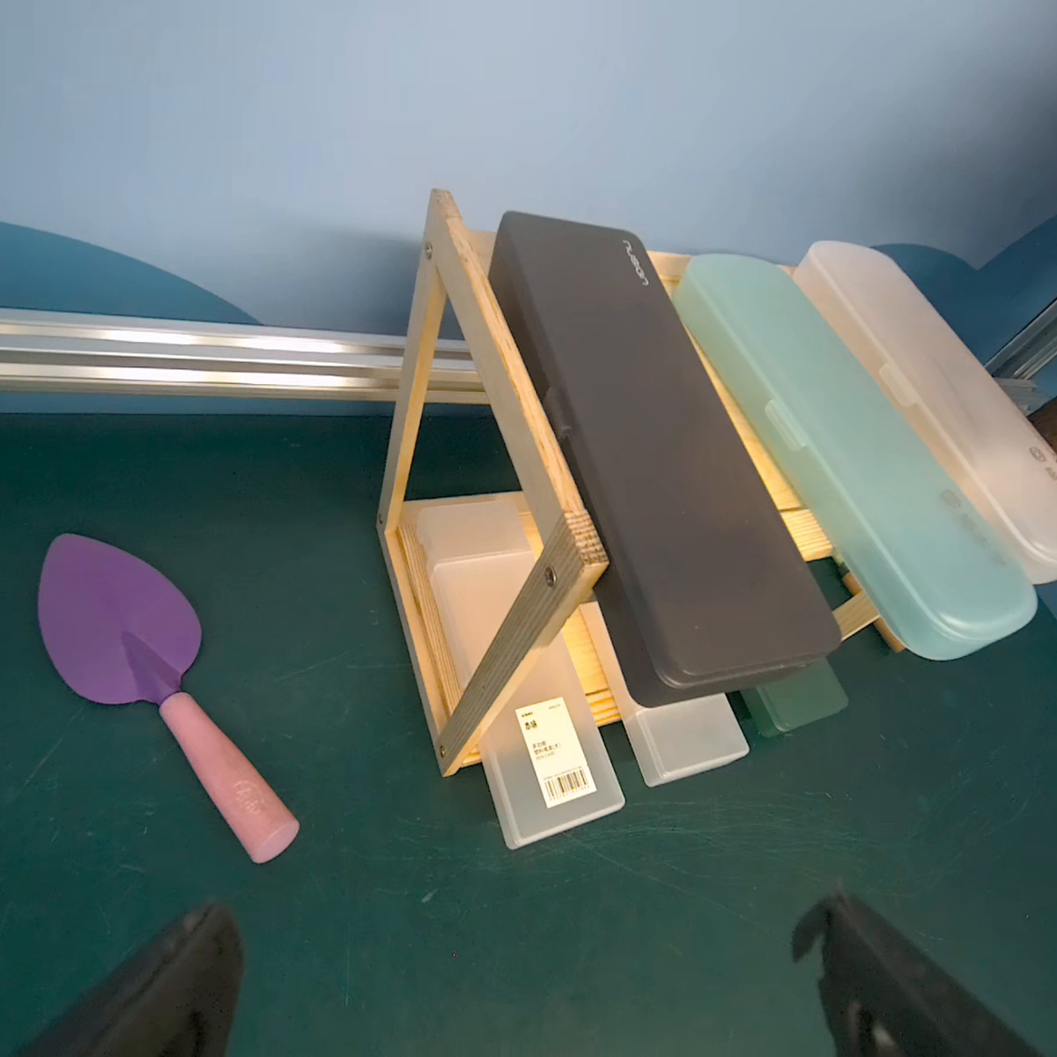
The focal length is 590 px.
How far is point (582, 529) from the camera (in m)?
0.183
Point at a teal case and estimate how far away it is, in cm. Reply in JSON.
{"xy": [914, 541], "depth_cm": 23.0}
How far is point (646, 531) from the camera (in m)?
0.179
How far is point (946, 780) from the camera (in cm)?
47.5
